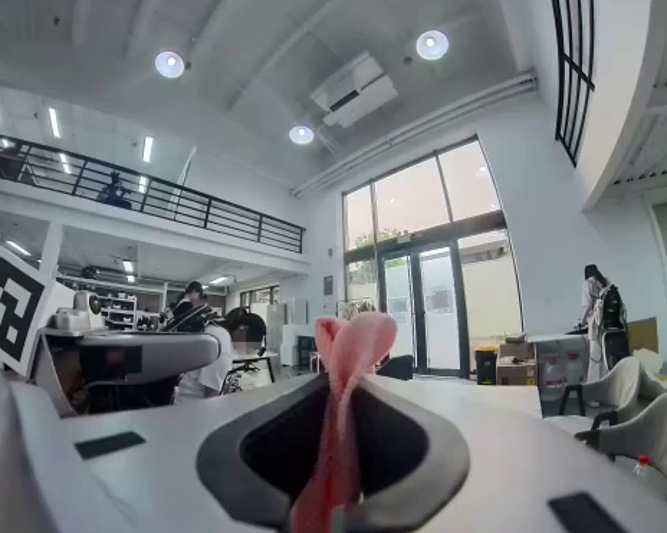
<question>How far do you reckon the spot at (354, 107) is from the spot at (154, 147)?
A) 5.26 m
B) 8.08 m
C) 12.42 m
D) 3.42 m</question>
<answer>A)</answer>
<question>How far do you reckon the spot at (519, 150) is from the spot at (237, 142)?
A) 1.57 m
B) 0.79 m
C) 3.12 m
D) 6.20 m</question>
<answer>D)</answer>
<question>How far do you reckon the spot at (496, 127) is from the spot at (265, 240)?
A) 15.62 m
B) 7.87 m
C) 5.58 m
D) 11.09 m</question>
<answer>C)</answer>
